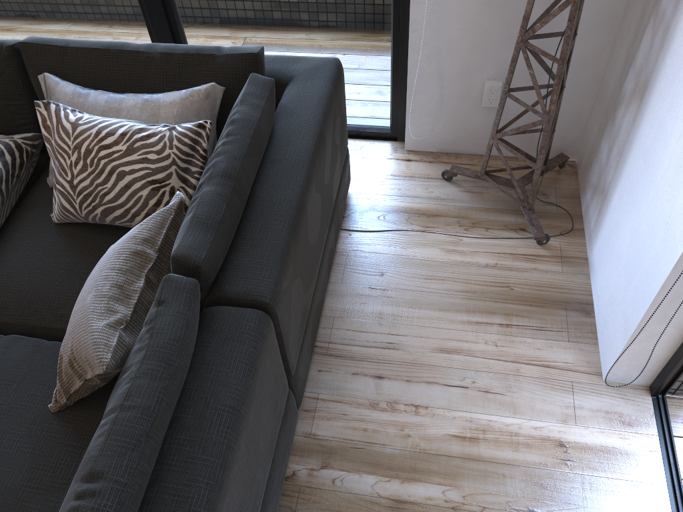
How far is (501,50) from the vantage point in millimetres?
2061

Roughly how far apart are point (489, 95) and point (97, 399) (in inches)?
65.3

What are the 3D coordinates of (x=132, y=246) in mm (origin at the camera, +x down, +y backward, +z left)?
(-43, -1350, 477)

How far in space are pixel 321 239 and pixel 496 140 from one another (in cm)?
76

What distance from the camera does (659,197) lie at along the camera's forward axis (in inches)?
57.8

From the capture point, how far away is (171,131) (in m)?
1.60

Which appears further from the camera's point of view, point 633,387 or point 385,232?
point 385,232

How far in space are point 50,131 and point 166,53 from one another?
0.41 m

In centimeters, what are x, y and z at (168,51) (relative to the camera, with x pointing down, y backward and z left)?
(-64, -178, 52)

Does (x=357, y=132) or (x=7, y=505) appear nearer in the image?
(x=7, y=505)

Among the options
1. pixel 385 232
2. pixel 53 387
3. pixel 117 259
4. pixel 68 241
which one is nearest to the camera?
pixel 117 259

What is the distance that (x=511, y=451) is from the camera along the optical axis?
1.65 m

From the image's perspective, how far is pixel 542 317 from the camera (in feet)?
6.31

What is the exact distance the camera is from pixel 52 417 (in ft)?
4.55

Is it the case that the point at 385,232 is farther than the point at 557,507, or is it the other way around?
the point at 385,232

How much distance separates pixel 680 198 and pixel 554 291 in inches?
27.2

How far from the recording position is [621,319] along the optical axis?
1.66 metres

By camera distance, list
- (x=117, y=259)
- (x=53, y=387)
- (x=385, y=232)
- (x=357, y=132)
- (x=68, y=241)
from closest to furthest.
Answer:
(x=117, y=259)
(x=53, y=387)
(x=68, y=241)
(x=385, y=232)
(x=357, y=132)

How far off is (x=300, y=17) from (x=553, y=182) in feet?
3.77

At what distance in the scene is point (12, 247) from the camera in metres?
1.73

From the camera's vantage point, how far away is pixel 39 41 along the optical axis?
71.9 inches

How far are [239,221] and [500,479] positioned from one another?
3.23ft

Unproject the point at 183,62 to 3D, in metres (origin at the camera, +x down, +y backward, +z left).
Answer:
(-0.61, -1.77, 0.47)
